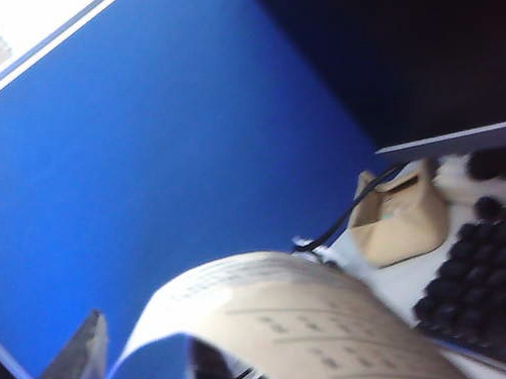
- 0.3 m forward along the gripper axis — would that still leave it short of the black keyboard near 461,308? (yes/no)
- No.
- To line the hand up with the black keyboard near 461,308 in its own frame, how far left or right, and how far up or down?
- 0.203 m to the right, 0.198 m down.
